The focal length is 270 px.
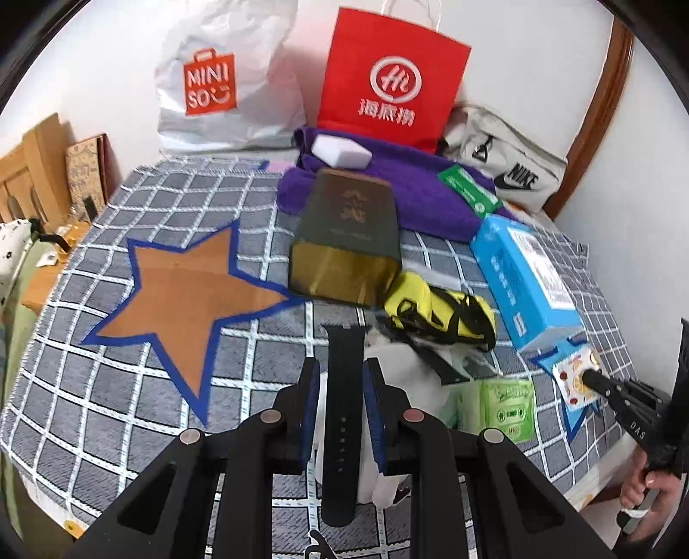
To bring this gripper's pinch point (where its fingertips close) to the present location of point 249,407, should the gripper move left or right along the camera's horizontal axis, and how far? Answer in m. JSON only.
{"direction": "left", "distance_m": 0.059}

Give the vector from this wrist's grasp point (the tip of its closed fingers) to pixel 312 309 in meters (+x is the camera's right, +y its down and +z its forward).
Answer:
(-0.022, -0.026, 0.084)

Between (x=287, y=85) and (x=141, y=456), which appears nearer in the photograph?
(x=141, y=456)

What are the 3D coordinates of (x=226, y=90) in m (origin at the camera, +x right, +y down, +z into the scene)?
(-0.154, -0.283, 0.251)

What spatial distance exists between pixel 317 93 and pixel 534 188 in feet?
1.627

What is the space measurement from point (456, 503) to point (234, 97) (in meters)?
0.426

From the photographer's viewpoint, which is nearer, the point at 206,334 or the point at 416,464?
the point at 416,464

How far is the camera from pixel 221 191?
287 mm

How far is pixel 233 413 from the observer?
0.498 ft

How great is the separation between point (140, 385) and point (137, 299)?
78mm

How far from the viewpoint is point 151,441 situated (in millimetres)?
123

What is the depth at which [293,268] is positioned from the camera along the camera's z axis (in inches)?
7.69

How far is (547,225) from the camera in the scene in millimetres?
490

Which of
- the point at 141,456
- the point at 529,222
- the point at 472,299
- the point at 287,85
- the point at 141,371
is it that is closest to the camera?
the point at 141,456

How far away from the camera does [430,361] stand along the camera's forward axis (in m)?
0.168

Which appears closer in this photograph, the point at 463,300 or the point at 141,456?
the point at 141,456

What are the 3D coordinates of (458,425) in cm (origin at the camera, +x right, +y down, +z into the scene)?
(8.2, 8.7, 15.4)

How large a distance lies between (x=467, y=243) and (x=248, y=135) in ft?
1.163

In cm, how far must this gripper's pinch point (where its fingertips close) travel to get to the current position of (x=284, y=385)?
5.9

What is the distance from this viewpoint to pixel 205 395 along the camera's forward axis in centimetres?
15.4

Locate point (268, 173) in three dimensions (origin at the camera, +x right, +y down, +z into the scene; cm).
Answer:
(-9.8, -17.2, 32.6)

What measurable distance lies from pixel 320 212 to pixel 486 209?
12.96 inches

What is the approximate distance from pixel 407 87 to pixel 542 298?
38.0 cm

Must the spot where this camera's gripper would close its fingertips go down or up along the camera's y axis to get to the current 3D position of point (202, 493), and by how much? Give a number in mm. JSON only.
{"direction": "down", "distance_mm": 18}

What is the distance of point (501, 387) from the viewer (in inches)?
6.37

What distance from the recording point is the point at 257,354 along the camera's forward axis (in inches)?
7.09

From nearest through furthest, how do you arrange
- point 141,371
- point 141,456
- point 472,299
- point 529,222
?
point 141,456 < point 141,371 < point 472,299 < point 529,222
